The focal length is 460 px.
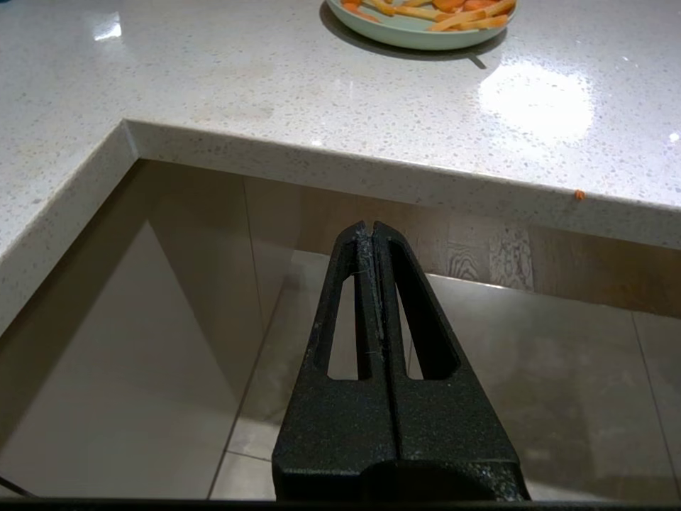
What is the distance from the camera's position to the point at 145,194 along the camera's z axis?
40.7 centimetres

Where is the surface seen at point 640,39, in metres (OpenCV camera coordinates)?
(0.314, -0.226, 0.488)

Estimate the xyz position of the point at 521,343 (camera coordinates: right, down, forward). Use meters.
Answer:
(0.479, 0.234, 1.227)

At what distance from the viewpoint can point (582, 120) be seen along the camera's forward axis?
1.214 feet

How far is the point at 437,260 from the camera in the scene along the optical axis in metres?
1.405

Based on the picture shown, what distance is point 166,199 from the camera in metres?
0.448

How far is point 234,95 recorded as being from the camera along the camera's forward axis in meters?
0.361

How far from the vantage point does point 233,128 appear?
33.1 cm

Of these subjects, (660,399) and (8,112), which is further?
(660,399)

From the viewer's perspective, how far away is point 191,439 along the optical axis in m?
0.681

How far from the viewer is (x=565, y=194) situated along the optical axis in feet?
1.027

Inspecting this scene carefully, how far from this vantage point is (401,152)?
325 millimetres

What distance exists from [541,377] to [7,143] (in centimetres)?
118.8

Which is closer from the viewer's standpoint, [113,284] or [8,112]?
[8,112]

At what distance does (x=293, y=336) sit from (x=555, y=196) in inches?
37.64

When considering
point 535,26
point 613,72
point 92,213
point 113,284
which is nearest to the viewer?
point 92,213

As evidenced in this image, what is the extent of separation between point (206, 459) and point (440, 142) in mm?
699

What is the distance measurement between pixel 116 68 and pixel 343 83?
0.190 meters

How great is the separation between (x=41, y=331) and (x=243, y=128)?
197mm

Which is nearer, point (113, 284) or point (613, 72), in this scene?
point (113, 284)

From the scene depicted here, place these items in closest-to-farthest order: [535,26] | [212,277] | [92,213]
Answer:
1. [92,213]
2. [535,26]
3. [212,277]

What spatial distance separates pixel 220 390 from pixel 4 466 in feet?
1.633

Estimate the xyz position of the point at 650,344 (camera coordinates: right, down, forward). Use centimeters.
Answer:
(83.7, 24.2, 124.8)
